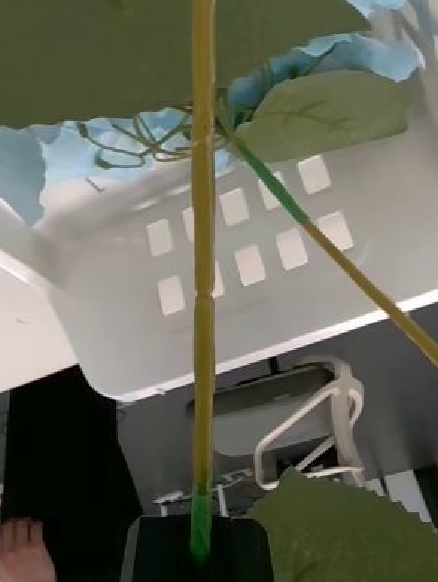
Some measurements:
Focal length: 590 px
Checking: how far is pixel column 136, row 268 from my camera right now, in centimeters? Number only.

35.6

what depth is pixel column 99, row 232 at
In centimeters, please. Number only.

36.8

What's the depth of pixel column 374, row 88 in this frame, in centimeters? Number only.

26.2

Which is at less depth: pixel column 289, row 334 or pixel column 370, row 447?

pixel column 289, row 334

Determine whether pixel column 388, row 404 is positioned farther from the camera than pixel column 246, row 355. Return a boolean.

True

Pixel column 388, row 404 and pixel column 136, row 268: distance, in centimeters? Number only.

268.7

